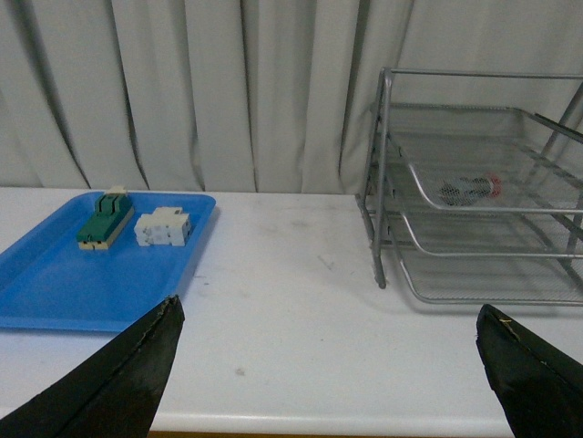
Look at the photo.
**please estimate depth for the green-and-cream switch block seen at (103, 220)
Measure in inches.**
approximately 23.2 in

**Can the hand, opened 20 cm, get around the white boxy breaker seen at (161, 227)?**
yes

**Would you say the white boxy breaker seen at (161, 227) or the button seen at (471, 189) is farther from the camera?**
the white boxy breaker

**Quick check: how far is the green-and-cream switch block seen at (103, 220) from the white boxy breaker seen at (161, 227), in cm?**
approximately 10.6 cm

